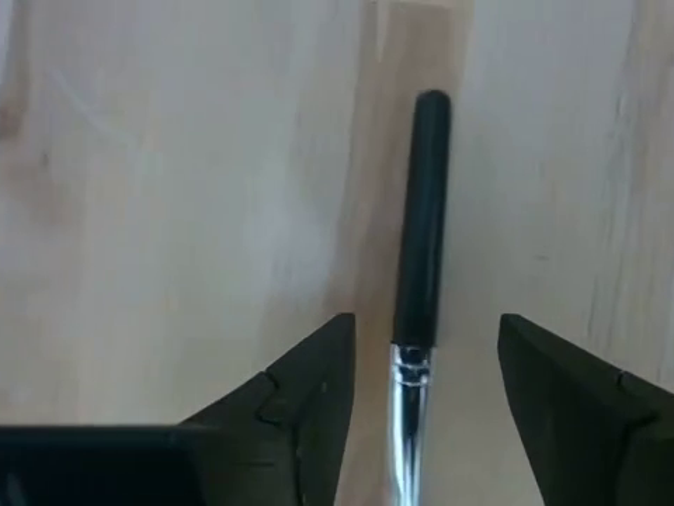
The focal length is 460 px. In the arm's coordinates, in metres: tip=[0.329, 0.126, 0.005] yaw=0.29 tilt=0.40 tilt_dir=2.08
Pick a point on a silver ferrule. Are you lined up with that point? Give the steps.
Silver ferrule: at (409, 373)
Going straight down, the gripper lands at: (431, 331)
Gap right in the picture ≈ -0.007 m
Gap up in the picture ≈ -0.012 m
Picture right, in the arm's axes = (cos(yaw), sin(yaw)) = (cos(0.29), sin(0.29)) = (0.958, 0.286)
Picture up, in the arm's axes = (-sin(yaw), cos(yaw)) = (-0.286, 0.958)
Move = gap right · picture right + gap up · picture up = -0.007 · (0.958, 0.286) + (-0.012) · (-0.286, 0.958) = (-0.003, -0.013) m
New position = tip + move = (0.329, 0.126) + (-0.003, -0.013) = (0.326, 0.113) m
Length of the move = √((-0.003)² + (-0.013)²) = 0.013 m
Lined up (within 0.02 m)? 0.013 < 0.02, so yes
